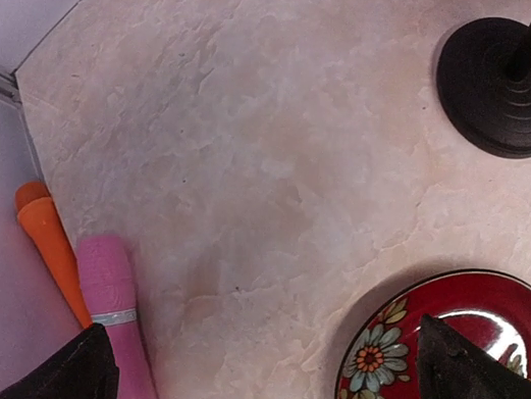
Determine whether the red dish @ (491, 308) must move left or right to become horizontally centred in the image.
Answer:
left
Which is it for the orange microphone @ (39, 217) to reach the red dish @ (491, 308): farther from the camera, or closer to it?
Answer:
closer
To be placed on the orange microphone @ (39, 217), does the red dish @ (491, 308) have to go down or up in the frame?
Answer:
up
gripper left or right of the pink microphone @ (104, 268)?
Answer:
right
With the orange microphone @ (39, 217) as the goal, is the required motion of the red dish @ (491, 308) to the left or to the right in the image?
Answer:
left
